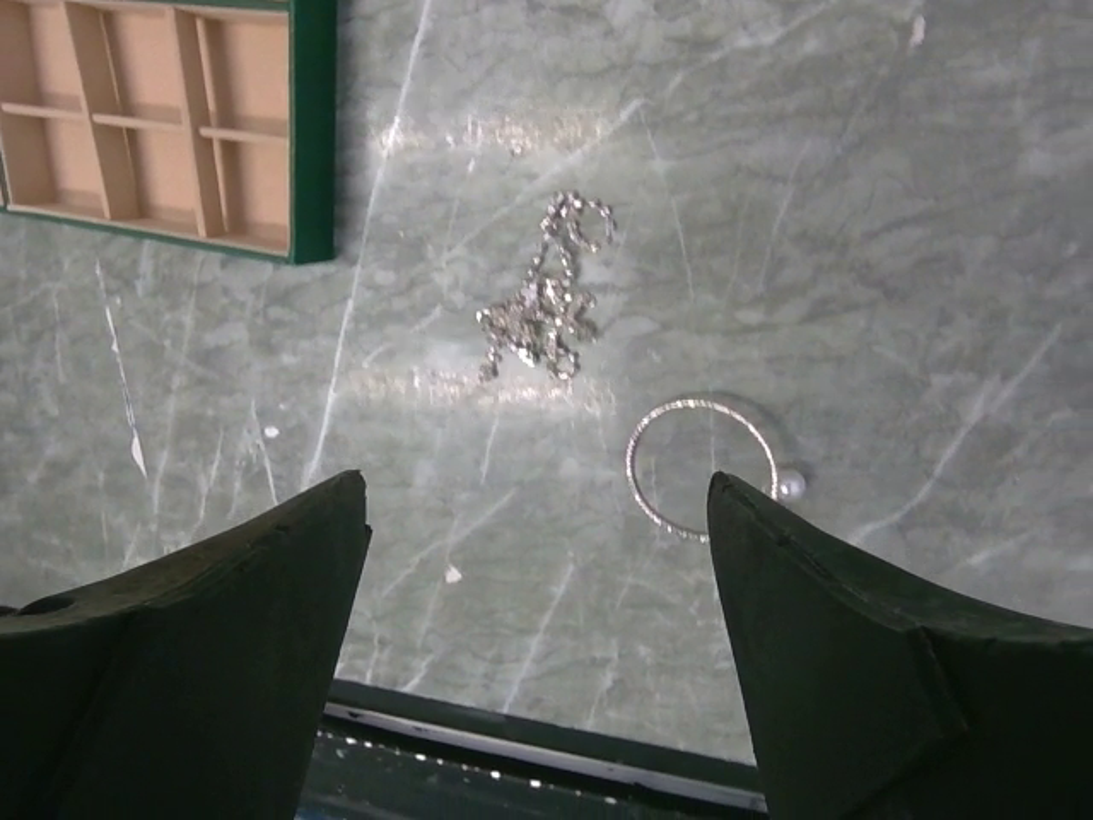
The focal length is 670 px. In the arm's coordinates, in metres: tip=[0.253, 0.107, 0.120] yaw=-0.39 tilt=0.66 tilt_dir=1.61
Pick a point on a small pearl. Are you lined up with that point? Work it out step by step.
Small pearl: at (791, 487)
Spot straight below the gripper: (640, 375)
Offset right in the picture ≈ 0.058 m
Offset up in the picture ≈ -0.038 m
Picture right, in the arm's axes = (cos(yaw), sin(yaw)) = (cos(-0.39), sin(-0.39)) = (0.925, -0.380)
Picture up, in the arm's axes = (-sin(yaw), cos(yaw)) = (0.380, 0.925)
Move = offset right × picture right + offset up × picture up = 0.058 × (0.925, -0.380) + (-0.038) × (0.380, 0.925) = (0.039, -0.057) m
Target = tip + move = (0.253, 0.107) + (0.039, -0.057) = (0.292, 0.050) m
Length of the move = √(0.039² + (-0.057)²) = 0.069 m
Lined up (within 0.02 m)? 0.069 ≥ 0.02, so no
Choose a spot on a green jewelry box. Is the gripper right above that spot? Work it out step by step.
Green jewelry box: at (161, 120)
Spot straight below the gripper: (640, 375)
Offset right in the picture ≈ -0.199 m
Offset up in the picture ≈ 0.095 m
Picture right, in the arm's axes = (cos(yaw), sin(yaw)) = (cos(-0.39), sin(-0.39)) = (0.925, -0.380)
Picture up, in the arm's axes = (-sin(yaw), cos(yaw)) = (0.380, 0.925)
Move = offset right × picture right + offset up × picture up = -0.199 × (0.925, -0.380) + 0.095 × (0.380, 0.925) = (-0.148, 0.163) m
Target = tip + move = (0.253, 0.107) + (-0.148, 0.163) = (0.105, 0.270) m
Length of the move = √((-0.148)² + 0.163²) = 0.220 m
Lined up (within 0.02 m)? 0.220 ≥ 0.02, so no
